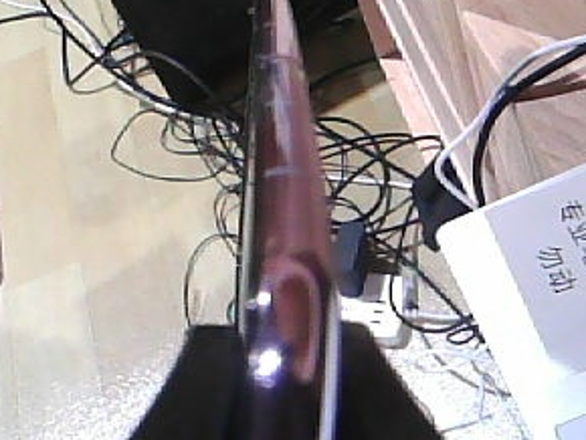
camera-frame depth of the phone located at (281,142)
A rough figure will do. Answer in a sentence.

Measured from the camera, the phone located at (281,142) is 12 cm away.

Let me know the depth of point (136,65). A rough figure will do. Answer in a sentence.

From the lens, point (136,65) is about 167 cm away.

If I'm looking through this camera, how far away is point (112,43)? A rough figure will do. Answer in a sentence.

Point (112,43) lies at roughly 167 cm from the camera.

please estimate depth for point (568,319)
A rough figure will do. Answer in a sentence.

Point (568,319) lies at roughly 39 cm from the camera.

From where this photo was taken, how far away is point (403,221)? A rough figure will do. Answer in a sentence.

From the look of it, point (403,221) is 133 cm from the camera.

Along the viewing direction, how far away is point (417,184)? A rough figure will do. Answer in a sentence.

From where the picture was taken, point (417,184) is about 119 cm away.

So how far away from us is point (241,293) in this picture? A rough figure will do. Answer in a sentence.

In this image, the depth of point (241,293) is roughly 10 cm.

